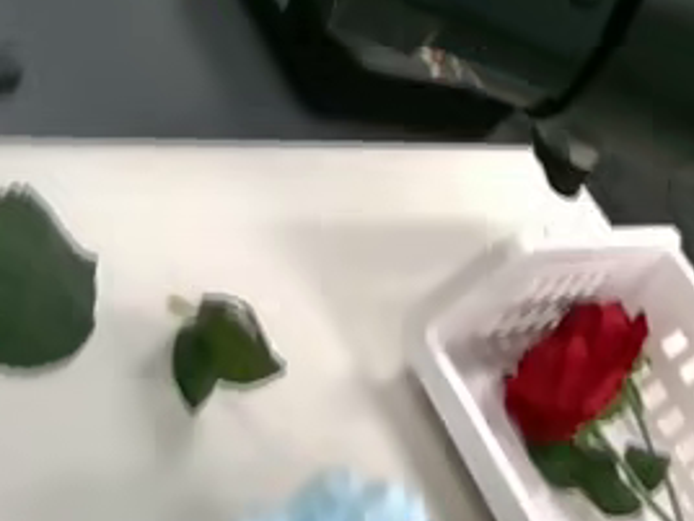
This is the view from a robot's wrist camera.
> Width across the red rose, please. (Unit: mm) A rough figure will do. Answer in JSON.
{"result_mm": 62}
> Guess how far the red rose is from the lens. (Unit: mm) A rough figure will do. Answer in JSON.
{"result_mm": 702}
